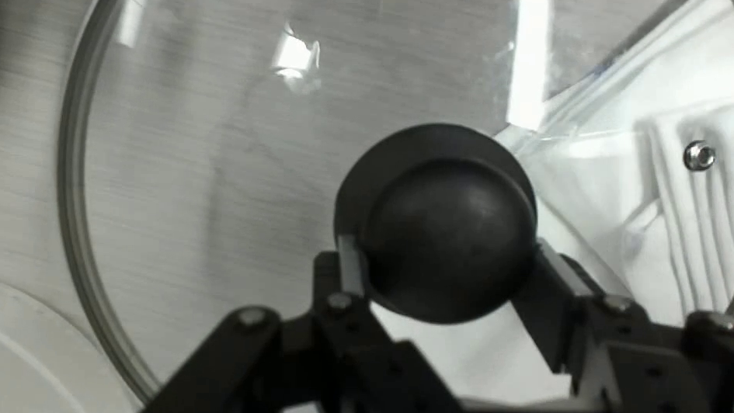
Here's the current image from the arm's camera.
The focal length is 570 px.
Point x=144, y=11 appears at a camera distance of 273 mm.
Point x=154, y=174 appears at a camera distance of 293 mm.
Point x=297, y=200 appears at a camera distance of 294 mm.
